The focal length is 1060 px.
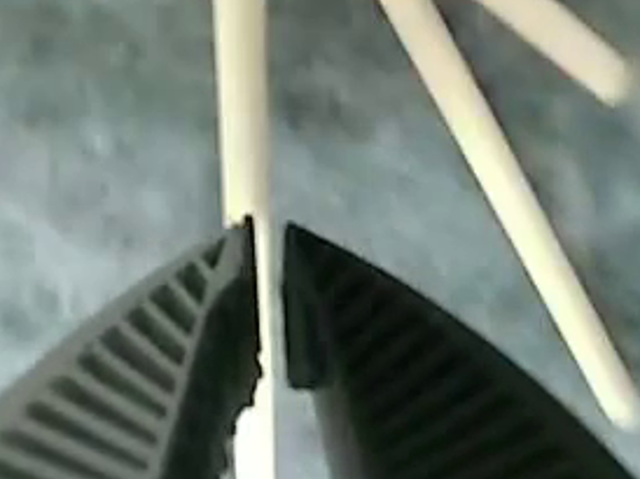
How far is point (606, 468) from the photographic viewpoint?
0.294 feet

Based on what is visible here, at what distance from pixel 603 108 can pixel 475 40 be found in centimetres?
2.0

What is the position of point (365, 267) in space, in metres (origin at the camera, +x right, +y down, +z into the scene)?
(0.005, 0.003, 0.115)

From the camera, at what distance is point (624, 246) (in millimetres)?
143

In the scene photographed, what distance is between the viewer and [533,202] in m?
0.14

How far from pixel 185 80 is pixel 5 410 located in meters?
0.05

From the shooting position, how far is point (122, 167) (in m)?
0.13

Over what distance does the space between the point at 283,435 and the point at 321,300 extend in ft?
0.17

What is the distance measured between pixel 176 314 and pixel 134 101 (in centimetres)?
3.1

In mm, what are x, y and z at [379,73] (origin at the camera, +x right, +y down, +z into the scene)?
(7, -20, 126)

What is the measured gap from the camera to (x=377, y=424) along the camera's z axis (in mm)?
96

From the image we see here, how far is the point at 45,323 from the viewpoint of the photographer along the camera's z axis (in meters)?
0.15

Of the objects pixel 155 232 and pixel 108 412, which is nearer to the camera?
pixel 108 412

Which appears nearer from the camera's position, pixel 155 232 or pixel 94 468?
pixel 94 468

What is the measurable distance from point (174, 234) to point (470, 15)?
4.8 centimetres

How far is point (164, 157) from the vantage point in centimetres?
13.3

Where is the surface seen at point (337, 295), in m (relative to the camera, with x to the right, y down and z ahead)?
(0.002, 0.006, 0.112)

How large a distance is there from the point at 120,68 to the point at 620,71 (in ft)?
0.20

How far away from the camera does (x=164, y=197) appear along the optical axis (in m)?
0.14

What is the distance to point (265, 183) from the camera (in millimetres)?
135
